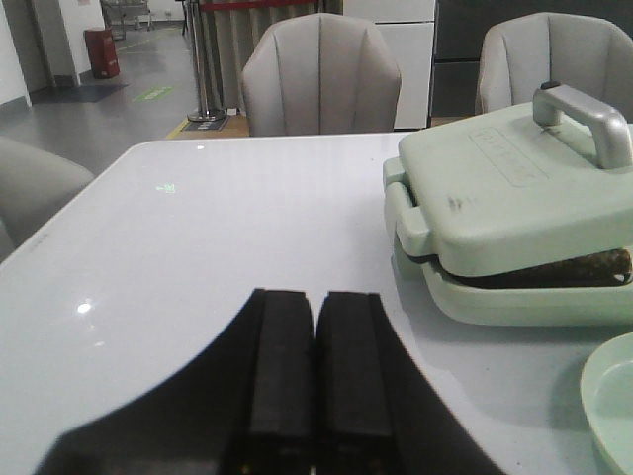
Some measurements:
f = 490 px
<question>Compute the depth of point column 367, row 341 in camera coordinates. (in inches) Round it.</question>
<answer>4 in</answer>
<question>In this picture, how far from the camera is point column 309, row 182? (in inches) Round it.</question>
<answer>28 in</answer>
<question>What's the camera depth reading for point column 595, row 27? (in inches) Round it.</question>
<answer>49 in</answer>
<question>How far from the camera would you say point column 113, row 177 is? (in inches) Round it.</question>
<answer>30 in</answer>
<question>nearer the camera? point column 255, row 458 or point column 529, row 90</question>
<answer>point column 255, row 458</answer>
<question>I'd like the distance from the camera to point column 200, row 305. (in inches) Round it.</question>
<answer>18 in</answer>
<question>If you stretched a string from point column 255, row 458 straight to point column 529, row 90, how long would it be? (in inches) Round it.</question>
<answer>55 in</answer>
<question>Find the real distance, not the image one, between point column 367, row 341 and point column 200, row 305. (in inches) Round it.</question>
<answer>15 in</answer>
